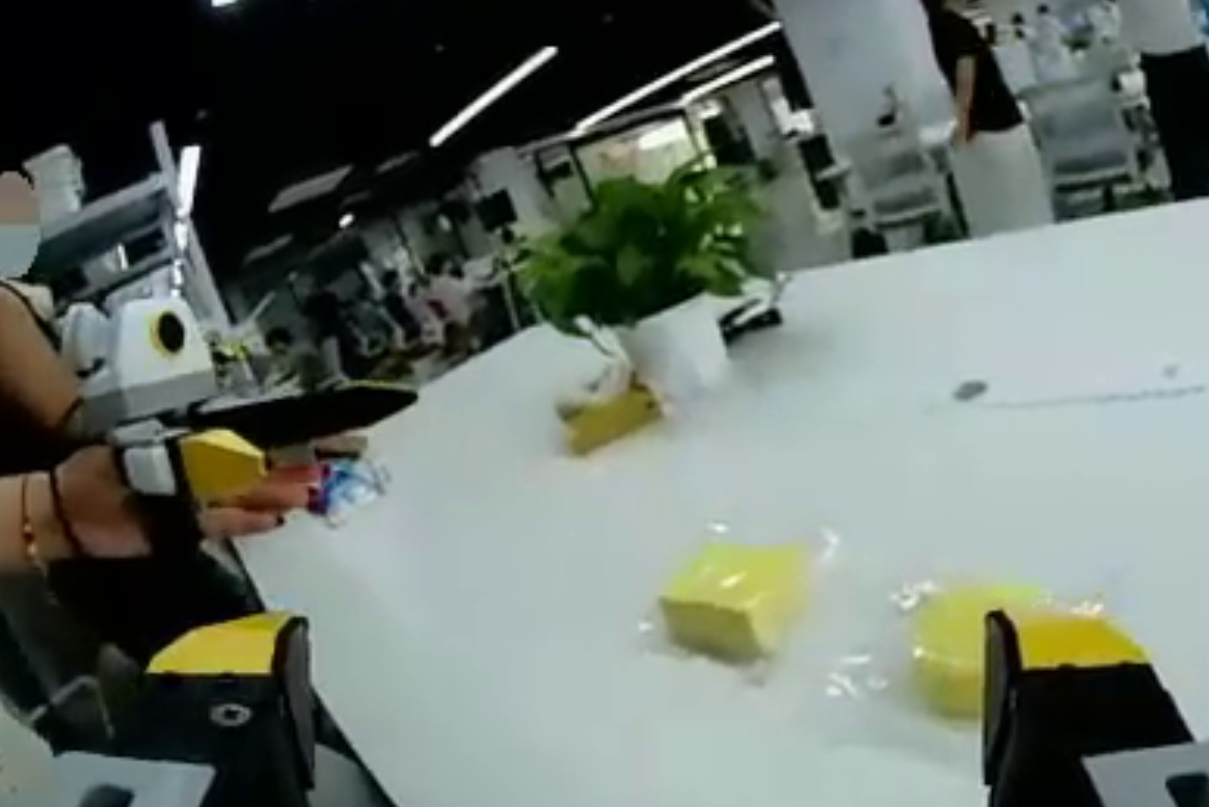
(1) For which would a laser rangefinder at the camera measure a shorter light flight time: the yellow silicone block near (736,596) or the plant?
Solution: The yellow silicone block.
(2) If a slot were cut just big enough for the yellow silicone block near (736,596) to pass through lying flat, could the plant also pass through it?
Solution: No.
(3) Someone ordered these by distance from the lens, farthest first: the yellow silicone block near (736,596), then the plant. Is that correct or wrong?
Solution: Wrong.
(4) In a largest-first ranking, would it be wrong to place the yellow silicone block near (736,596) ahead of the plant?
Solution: Yes.
